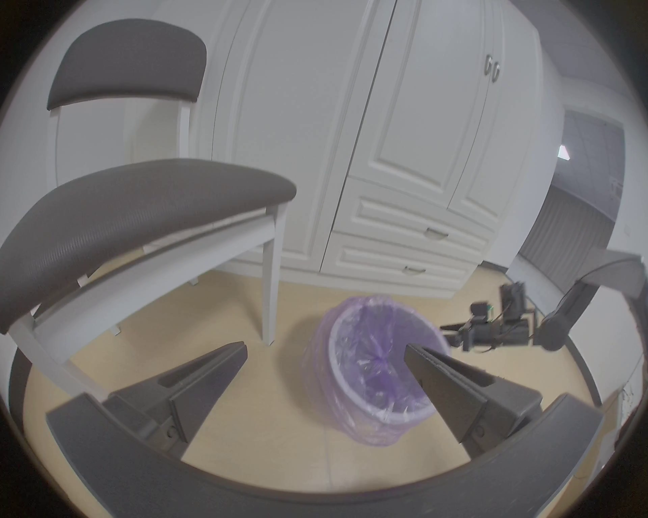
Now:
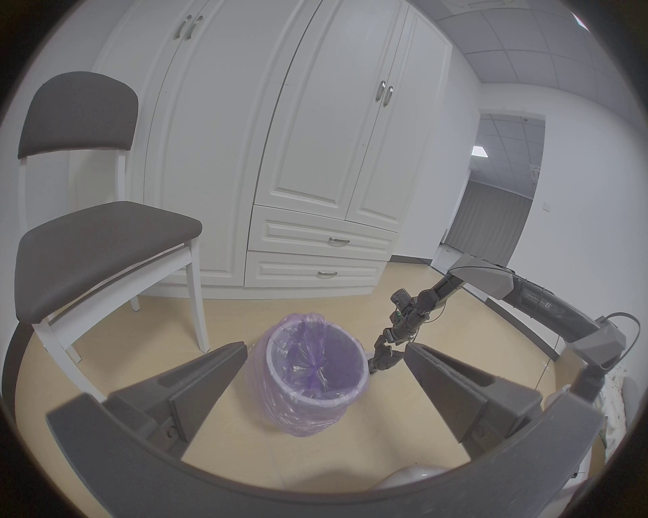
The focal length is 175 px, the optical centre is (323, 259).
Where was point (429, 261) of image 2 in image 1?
[505, 270]
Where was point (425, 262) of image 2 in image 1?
[502, 270]
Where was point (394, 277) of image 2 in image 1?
[475, 284]
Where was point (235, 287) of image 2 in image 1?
[309, 271]
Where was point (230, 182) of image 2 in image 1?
[321, 146]
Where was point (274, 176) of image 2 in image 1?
[375, 144]
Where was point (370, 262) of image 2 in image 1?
[461, 263]
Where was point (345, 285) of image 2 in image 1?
[429, 285]
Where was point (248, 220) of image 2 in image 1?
[338, 195]
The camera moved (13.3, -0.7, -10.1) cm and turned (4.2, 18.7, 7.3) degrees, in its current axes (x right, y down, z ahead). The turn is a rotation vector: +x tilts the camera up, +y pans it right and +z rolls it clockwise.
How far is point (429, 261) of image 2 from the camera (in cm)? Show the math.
Same point in image 1: (505, 270)
Lens distortion: too large to triangulate
Estimated depth ≈ 232.3 cm
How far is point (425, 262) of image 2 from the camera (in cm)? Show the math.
Same point in image 1: (502, 270)
Lens distortion: too large to triangulate
Estimated depth ≈ 229.4 cm
